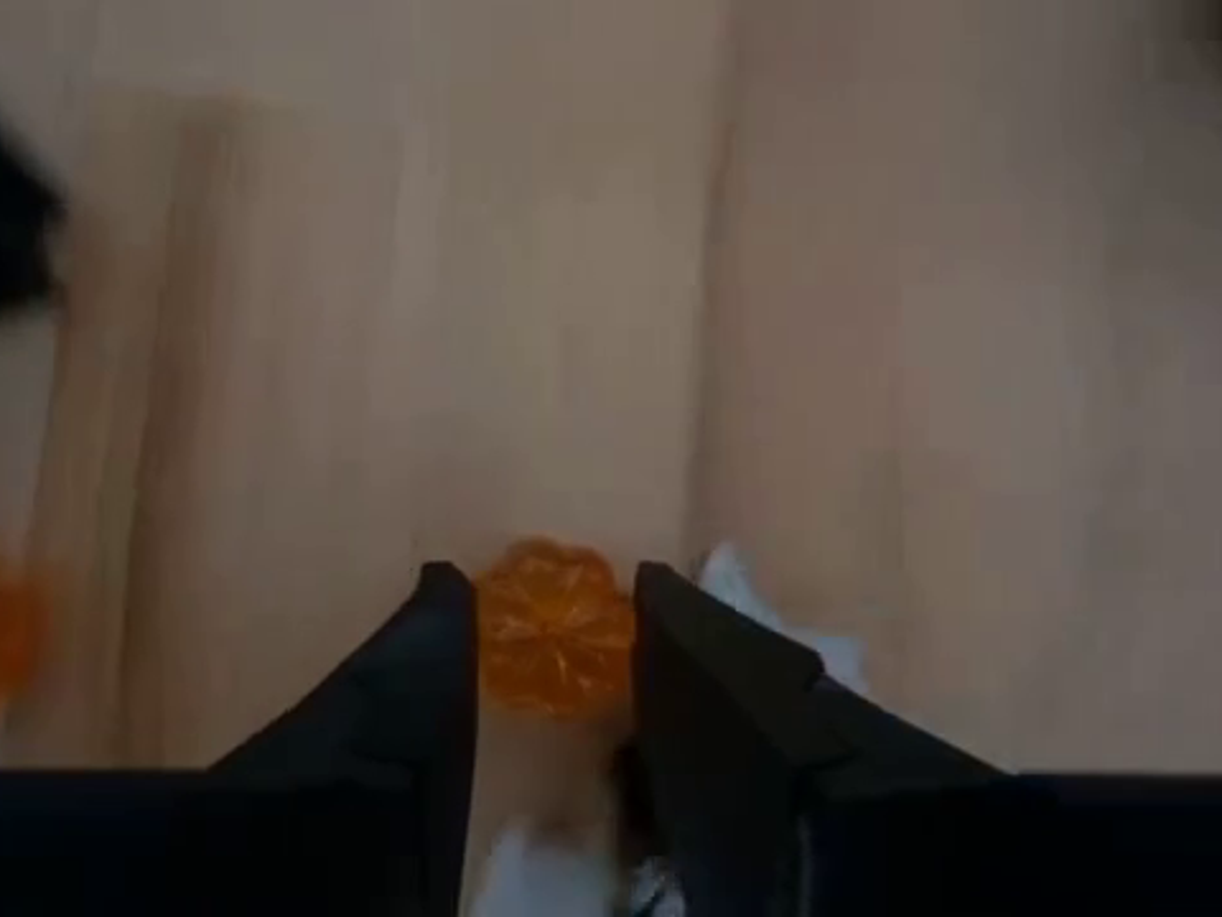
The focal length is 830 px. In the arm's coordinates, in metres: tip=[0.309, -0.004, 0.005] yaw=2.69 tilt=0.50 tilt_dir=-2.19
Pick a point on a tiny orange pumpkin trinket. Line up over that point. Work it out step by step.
Tiny orange pumpkin trinket: pixel (551, 602)
Spot straight below the gripper: (573, 610)
Offset right in the image ≈ -0.004 m
Offset up in the image ≈ 0.001 m
Image right, in the arm's axes = (cos(yaw), sin(yaw)) = (cos(2.69), sin(2.69)) = (-0.900, 0.436)
Image up, in the arm's axes = (-sin(yaw), cos(yaw)) = (-0.436, -0.900)
Move = offset right × image right + offset up × image up = -0.004 × (-0.900, 0.436) + 0.001 × (-0.436, -0.900) = (0.003, -0.003) m
Goal = tip + move = (0.309, -0.004) + (0.003, -0.003) = (0.312, -0.007) m
Length of the move = √(0.003² + (-0.003)²) = 0.004 m
Lined up already (within 0.02 m)? 0.004 < 0.02, so yes
